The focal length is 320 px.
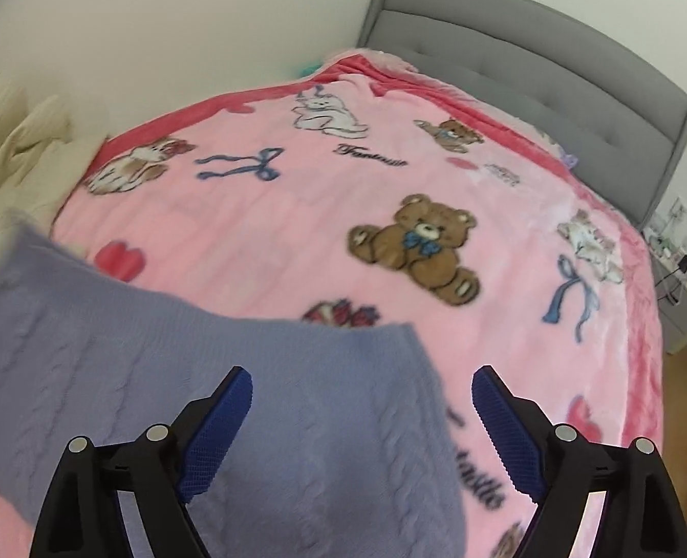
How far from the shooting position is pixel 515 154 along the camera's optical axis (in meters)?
0.80

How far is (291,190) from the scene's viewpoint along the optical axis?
0.50 m

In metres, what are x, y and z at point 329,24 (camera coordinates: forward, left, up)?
(1.111, 0.087, 1.193)

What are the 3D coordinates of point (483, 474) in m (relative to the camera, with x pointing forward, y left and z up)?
(0.239, -0.133, -0.189)

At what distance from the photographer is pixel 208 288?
13.50 inches

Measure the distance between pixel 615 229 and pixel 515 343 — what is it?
0.70 m

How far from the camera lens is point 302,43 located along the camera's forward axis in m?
1.10

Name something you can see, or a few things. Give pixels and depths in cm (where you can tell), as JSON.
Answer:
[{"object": "lavender cable-knit sweater", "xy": [312, 470]}, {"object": "grey padded headboard", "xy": [542, 66], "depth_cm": 87.5}]

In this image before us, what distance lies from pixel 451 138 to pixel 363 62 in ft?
1.82

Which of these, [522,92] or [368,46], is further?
[368,46]

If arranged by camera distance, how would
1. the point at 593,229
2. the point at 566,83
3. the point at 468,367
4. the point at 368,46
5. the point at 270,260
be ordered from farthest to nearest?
1. the point at 368,46
2. the point at 566,83
3. the point at 593,229
4. the point at 270,260
5. the point at 468,367

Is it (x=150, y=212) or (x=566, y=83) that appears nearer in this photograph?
(x=150, y=212)

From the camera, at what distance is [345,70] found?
1.01 m

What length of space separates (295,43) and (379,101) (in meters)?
0.58

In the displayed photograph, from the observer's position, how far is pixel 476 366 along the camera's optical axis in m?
0.32

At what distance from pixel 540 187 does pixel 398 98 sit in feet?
1.80

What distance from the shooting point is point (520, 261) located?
0.46 metres

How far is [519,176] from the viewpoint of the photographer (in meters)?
0.70
